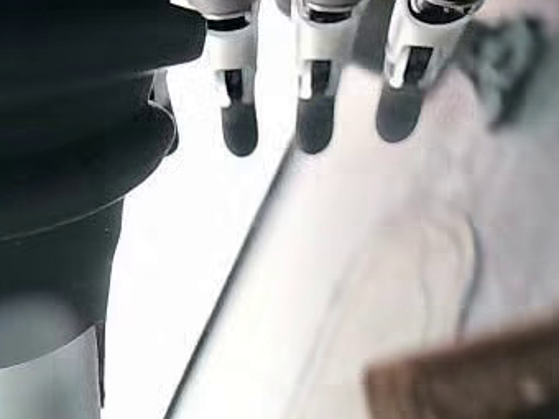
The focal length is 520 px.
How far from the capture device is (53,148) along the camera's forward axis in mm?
61

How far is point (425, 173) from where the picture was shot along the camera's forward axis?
1.13 m

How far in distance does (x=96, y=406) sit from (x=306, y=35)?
0.12 meters

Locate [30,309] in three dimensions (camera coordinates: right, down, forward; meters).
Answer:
(-0.036, 0.015, 0.072)

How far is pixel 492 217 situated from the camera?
0.93 m

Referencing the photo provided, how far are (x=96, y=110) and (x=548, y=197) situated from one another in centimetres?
92.2

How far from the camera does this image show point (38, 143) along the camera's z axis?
2.33 inches

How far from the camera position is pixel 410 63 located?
16.2 centimetres

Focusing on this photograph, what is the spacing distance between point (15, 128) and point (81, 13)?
0.01 m

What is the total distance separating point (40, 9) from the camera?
5.2 centimetres

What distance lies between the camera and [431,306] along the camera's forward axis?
93.4cm

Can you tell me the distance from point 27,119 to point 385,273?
105.0cm

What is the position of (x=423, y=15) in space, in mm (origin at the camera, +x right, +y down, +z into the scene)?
(36, -48, 142)

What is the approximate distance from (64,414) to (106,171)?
0.04 m

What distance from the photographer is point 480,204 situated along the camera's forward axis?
96.9cm

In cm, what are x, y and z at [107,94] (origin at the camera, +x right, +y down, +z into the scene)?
(-2.1, -1.4, 6.3)

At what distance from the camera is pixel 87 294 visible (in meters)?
0.08
